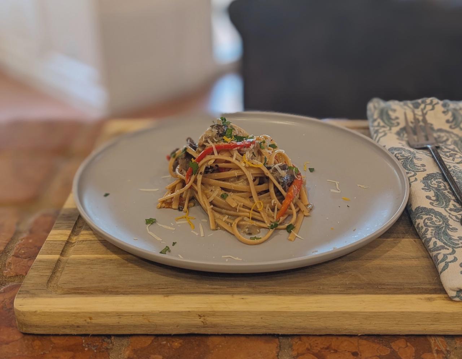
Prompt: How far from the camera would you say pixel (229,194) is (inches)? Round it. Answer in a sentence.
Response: Pixel (229,194) has a depth from the camera of 24in.

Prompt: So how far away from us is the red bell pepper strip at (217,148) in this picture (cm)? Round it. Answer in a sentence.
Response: Measured from the camera, the red bell pepper strip at (217,148) is 62cm away.

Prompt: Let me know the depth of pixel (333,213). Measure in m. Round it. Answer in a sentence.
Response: Measured from the camera, pixel (333,213) is 0.59m away.

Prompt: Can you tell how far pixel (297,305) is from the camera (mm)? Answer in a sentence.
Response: The estimated depth of pixel (297,305) from the camera is 519mm.

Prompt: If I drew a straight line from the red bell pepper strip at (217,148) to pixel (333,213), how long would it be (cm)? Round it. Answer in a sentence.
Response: The Euclidean distance from the red bell pepper strip at (217,148) to pixel (333,213) measures 11cm.

